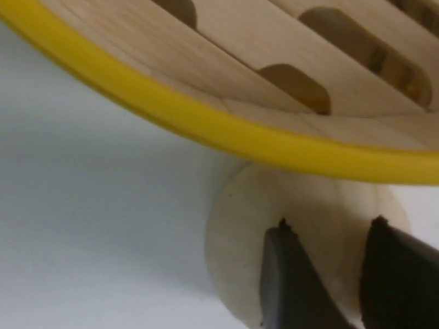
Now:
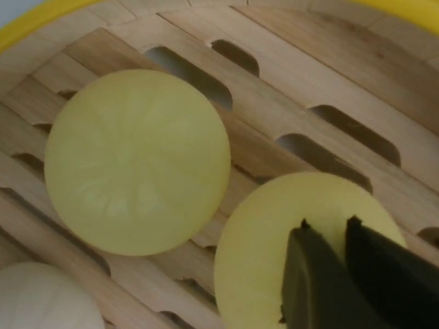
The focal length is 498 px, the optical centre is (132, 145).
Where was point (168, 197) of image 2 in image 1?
out of view
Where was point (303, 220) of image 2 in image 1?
moved
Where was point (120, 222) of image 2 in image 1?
out of view
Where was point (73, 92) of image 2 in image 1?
out of view
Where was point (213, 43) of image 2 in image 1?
out of view
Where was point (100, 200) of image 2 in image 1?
out of view
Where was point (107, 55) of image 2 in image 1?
out of view
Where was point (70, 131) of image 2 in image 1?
out of view
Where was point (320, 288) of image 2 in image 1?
on the gripper
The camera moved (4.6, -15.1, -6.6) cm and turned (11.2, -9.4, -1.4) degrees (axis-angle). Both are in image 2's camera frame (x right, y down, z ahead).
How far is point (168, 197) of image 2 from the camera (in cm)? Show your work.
Match in image 1: out of view, so can't triangulate
Depth ≈ 13.7 cm
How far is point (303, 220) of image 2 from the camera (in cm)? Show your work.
Match in image 1: it moved, so can't triangulate
Depth ≈ 12.4 cm
